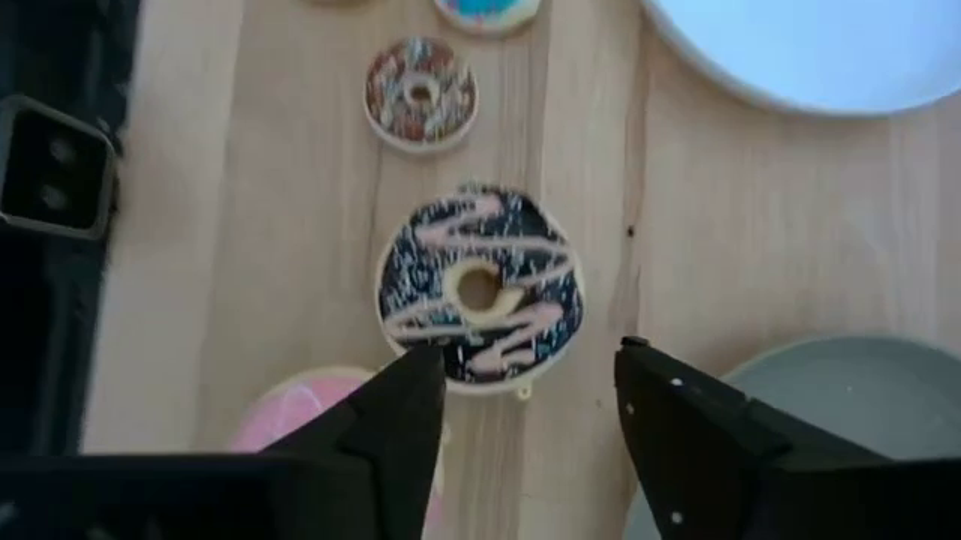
Question: Do you disagree or agree: the gripper isn't to the left of the pink donut near (298,399) in the wrist camera image.
Answer: Agree

Question: Which side of the frame should the arm head for if it wants to touch the grey plate near (873,387): right or left?
Answer: Right

